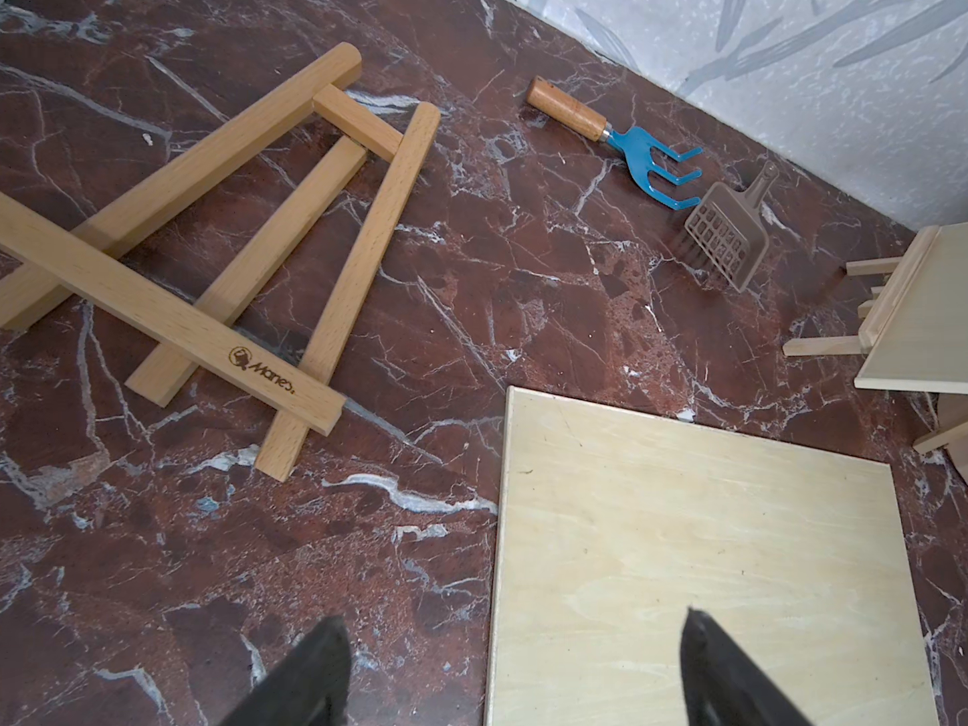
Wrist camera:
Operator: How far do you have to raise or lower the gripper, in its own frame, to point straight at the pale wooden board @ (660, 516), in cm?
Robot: Down by 17 cm
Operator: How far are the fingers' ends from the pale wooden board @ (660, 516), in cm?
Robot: 30 cm
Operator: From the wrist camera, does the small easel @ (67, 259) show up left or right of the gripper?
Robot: Left
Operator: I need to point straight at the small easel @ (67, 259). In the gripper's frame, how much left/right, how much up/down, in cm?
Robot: Left by 22 cm, up by 4 cm
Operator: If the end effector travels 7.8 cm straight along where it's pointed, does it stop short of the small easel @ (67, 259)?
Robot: Yep
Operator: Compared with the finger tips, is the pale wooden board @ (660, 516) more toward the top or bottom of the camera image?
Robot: Top
